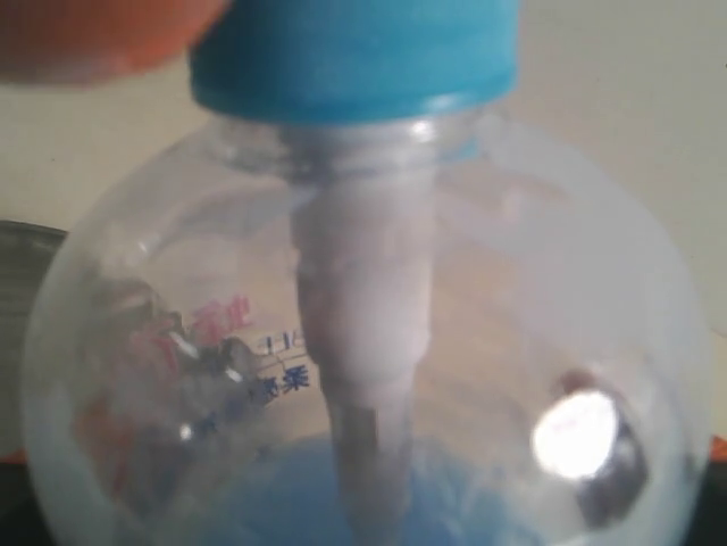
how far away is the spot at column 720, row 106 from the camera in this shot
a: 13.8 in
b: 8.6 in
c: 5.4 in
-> a
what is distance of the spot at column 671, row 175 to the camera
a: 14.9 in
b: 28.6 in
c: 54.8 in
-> a
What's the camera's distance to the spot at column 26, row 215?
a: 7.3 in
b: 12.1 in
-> b
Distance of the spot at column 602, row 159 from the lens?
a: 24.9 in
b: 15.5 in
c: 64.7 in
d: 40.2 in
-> b
